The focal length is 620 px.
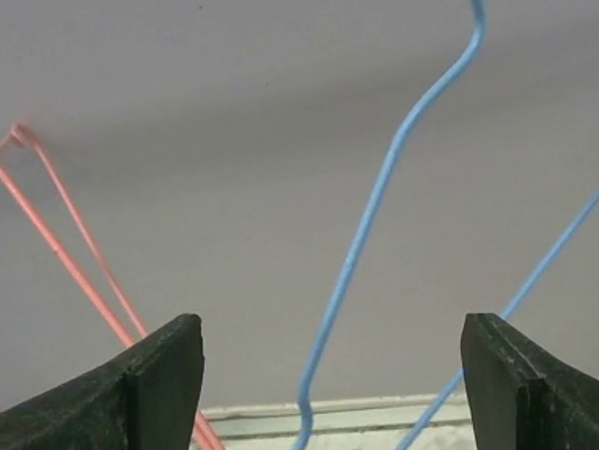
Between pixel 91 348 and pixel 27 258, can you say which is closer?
pixel 27 258

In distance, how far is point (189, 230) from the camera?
0.535m

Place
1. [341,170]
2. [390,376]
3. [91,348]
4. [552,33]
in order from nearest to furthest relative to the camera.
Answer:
[552,33]
[341,170]
[390,376]
[91,348]

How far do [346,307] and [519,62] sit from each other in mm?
292

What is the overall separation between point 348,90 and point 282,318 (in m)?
0.278

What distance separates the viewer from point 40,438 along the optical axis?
0.079m

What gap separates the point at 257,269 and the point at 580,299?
0.289 meters

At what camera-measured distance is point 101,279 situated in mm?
608

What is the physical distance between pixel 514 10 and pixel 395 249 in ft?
0.725

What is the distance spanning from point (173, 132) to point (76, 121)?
7.2 cm

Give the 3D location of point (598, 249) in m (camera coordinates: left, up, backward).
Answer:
(-0.239, -0.019, -0.474)

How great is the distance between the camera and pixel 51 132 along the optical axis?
47.7 cm

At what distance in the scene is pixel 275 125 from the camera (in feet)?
1.435

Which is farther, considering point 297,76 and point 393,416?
point 393,416

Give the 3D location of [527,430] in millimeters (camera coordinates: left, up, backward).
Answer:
(-36, -32, -93)

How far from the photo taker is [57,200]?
529 mm

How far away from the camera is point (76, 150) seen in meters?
0.486

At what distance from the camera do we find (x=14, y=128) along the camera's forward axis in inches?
18.72

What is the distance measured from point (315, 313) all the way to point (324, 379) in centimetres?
12.5

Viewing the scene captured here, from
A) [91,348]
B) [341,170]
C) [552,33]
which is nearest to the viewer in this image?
[552,33]

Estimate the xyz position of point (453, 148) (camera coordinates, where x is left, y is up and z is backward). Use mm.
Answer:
(-108, 53, -426)

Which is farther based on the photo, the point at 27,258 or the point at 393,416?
the point at 393,416

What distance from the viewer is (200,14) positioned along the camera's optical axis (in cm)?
38.9
